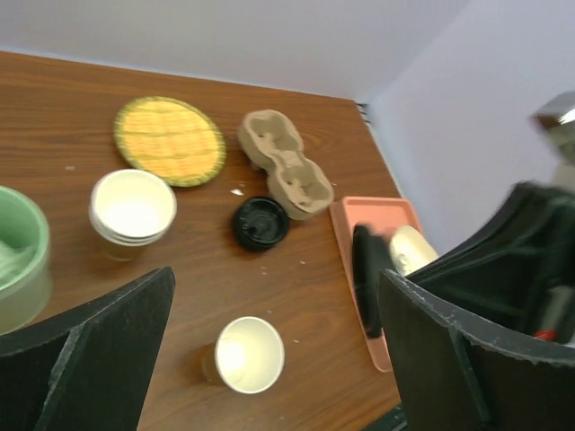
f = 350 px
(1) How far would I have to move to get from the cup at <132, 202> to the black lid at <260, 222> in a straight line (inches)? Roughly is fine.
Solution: 9 in.
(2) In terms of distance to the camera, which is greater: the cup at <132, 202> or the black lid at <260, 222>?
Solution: The black lid.
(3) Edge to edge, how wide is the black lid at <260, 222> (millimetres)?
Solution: 95 mm.
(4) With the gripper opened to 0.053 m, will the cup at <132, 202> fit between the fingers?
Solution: Nope.
